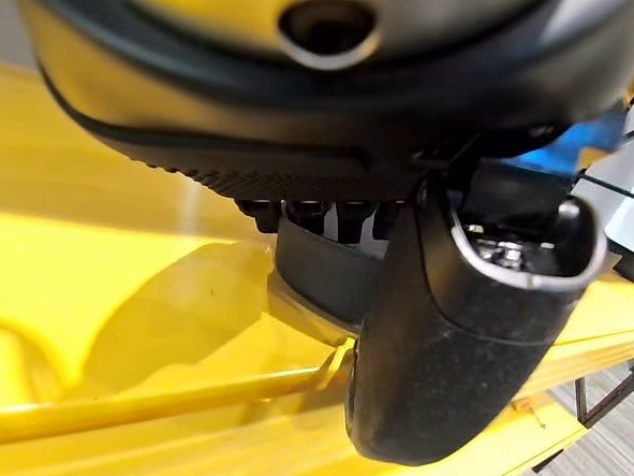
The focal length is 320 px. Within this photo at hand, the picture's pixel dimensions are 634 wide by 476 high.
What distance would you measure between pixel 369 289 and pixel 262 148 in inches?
3.13

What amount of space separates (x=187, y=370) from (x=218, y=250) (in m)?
0.07

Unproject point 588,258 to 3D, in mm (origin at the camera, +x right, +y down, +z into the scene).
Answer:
(51, 4, 58)

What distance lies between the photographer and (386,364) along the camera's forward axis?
3.10 inches

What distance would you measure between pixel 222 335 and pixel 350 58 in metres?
0.10

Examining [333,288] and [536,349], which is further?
[333,288]

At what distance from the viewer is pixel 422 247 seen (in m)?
0.07

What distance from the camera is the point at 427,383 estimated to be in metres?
0.07

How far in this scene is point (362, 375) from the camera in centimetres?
9.1

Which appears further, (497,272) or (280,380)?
(280,380)

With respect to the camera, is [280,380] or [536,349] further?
[280,380]

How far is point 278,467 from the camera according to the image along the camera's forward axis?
0.13 meters

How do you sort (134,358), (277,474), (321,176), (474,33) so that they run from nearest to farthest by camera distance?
(474,33)
(321,176)
(134,358)
(277,474)

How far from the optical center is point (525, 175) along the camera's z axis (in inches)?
2.41

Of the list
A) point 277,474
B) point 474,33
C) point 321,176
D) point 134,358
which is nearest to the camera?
point 474,33

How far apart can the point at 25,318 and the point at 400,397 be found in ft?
0.40

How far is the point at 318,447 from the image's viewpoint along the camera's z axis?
0.13 meters

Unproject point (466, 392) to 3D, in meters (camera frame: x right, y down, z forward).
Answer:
(0.034, 0.035, 0.070)

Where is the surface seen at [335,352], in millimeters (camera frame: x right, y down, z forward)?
(7, 46, 127)

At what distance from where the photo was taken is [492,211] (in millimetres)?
65

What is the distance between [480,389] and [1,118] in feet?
1.08

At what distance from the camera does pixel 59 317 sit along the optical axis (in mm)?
113

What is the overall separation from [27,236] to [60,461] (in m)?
0.10
